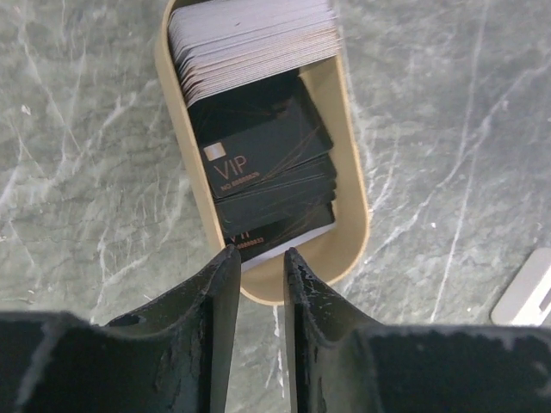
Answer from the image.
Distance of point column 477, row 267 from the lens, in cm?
37.0
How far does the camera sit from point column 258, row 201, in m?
0.234
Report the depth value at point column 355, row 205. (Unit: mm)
249
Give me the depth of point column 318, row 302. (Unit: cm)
8.9
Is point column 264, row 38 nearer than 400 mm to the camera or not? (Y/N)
Y
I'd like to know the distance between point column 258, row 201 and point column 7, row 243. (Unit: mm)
141
